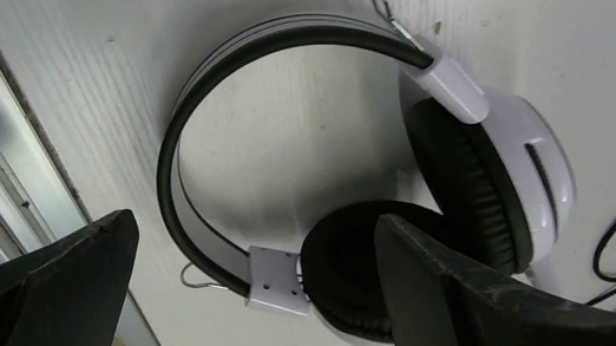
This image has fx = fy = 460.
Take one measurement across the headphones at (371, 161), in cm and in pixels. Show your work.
Actual size: about 15.7 cm
Edges: (253, 307), (453, 61)
Size in the image = sqrt((453 - 253)^2 + (307 - 61)^2) = 317 px
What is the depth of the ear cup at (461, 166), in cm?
21.9
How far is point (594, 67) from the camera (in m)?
0.287
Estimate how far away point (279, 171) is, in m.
0.271
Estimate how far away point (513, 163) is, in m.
0.198
